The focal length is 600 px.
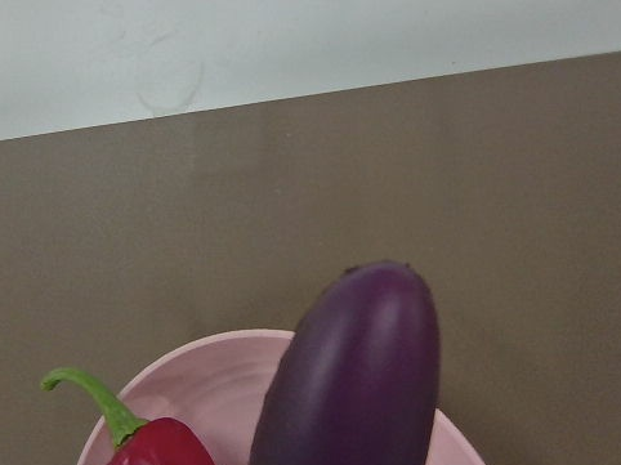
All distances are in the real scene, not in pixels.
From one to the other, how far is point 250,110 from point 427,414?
19.8cm

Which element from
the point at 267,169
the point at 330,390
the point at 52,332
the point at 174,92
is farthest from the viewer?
the point at 174,92

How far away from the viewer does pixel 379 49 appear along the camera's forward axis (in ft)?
1.239

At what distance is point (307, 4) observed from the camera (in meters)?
0.400

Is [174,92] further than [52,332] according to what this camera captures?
Yes

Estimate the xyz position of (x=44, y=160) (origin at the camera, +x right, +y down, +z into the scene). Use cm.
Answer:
(-15.3, -4.2, 33.6)

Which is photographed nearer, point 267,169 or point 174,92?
point 267,169

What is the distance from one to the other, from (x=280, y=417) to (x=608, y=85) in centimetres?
19.2

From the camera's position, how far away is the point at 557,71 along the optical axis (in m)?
0.247

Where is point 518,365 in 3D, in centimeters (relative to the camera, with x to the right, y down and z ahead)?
(8.1, 5.2, 24.1)

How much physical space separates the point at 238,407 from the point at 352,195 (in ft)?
0.356

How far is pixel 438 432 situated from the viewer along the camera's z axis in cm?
22.8

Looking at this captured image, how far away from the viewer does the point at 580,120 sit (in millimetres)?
243

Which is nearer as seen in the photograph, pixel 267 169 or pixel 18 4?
pixel 267 169

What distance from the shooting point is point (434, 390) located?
0.135 meters

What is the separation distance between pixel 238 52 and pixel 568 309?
279 mm

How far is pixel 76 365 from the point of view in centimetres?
31.3

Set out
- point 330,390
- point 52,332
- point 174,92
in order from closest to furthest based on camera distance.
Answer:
1. point 330,390
2. point 52,332
3. point 174,92

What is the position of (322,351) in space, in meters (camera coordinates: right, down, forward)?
(0.003, 0.025, 0.130)

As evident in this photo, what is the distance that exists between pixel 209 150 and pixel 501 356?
0.543 feet

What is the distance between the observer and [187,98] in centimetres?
42.3

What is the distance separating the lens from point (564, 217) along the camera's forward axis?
0.241 metres

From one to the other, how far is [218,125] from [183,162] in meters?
0.027
